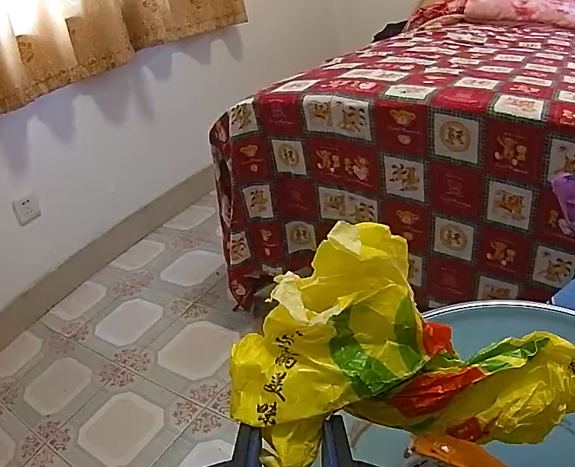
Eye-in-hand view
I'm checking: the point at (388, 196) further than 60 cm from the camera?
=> yes
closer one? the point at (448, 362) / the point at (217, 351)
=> The point at (448, 362) is nearer.
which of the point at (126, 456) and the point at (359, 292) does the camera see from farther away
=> The more distant is the point at (126, 456).
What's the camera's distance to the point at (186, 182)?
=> Roughly 199 cm.
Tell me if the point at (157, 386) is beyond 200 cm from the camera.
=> no
